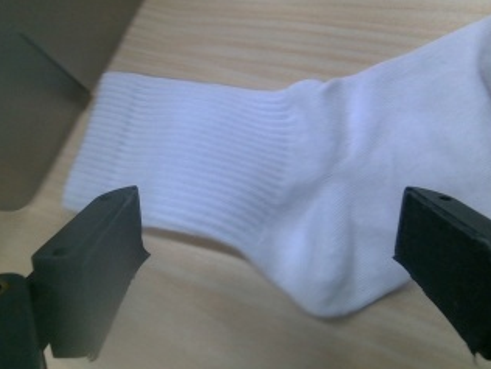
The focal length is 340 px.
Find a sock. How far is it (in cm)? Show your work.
Pixel: (314, 167)
Opposite edges: (312, 81), (354, 311)
Size in pixels = √((354 - 312)² + (311 - 81)²) = 234 px
Real size ≈ 9.7 cm
Distance = focal length · real size / size in pixels = 340 · 9.7 / 234 = 14.1 cm
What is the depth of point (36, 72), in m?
0.140
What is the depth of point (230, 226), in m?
0.142
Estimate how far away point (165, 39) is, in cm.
17.5
